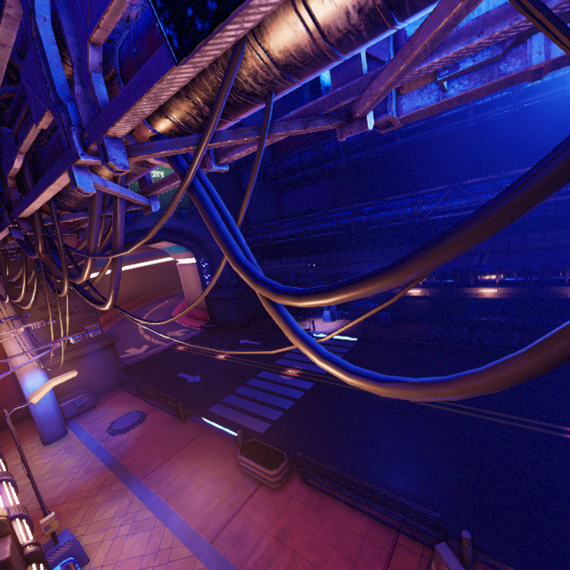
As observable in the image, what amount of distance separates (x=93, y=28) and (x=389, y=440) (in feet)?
48.9

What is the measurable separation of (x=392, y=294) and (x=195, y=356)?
18493 mm

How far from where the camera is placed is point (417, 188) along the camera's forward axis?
103 feet

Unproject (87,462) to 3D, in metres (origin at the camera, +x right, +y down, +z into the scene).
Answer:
(-9.85, 8.87, 14.23)

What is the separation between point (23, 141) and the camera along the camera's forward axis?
494cm

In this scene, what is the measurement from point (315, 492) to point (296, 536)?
64.9 inches

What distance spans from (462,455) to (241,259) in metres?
12.8

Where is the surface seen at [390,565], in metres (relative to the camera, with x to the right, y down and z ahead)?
(2.92, 7.77, 7.88)

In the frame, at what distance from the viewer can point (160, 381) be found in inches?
877

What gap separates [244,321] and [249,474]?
21595 millimetres

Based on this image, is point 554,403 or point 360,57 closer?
point 360,57

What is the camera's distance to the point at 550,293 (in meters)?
18.4

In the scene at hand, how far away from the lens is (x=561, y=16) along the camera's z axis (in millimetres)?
2584

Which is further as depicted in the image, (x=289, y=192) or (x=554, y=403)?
(x=289, y=192)

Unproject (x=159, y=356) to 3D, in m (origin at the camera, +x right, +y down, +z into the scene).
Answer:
(-12.18, 6.98, 27.73)

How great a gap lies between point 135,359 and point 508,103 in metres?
37.0

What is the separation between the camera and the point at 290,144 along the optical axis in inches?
1248

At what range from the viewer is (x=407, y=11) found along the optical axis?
6.93 ft

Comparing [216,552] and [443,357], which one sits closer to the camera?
[216,552]

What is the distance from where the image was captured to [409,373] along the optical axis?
17.3 meters

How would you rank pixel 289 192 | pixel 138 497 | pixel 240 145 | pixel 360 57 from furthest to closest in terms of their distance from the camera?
1. pixel 289 192
2. pixel 138 497
3. pixel 240 145
4. pixel 360 57

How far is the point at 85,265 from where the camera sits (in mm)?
6430

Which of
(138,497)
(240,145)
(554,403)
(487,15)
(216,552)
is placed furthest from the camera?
(554,403)
